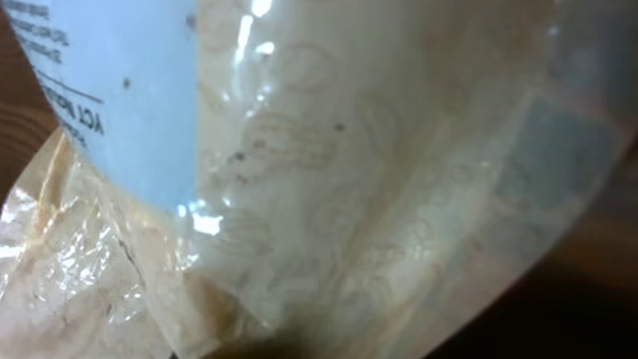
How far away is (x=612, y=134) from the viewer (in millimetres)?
52

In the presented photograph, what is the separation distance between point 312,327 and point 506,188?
1.62 inches

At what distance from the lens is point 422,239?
0.228 feet

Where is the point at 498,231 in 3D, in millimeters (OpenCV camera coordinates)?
(24, 7, 63)

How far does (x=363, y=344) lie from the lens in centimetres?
7.6

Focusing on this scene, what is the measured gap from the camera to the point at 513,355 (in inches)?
2.59

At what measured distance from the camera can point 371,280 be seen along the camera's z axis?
0.07m

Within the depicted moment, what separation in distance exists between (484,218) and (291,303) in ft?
0.12

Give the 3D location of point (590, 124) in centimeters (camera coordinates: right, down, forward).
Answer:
(3.0, -0.6, 5.3)

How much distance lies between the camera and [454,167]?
6.5 cm

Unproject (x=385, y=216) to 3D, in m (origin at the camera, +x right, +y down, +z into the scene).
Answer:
(0.010, 0.006, 0.072)

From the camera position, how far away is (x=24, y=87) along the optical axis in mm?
179

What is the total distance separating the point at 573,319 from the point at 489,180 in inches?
0.78

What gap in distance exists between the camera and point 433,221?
6.8cm

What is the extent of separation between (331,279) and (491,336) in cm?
2.5

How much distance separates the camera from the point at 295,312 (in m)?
0.08
